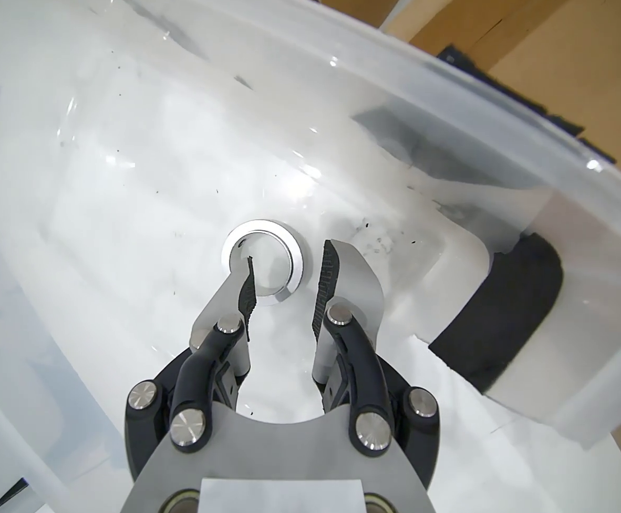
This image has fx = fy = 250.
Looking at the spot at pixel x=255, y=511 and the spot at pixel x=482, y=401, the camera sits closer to the spot at pixel x=255, y=511.
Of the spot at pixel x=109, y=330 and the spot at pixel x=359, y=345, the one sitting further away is the spot at pixel x=109, y=330.
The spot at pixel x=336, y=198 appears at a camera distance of 143mm.
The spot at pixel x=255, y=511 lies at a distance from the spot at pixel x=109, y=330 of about 219mm.
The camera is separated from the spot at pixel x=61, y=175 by 187mm.
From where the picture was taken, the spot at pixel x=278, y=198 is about 150mm away.
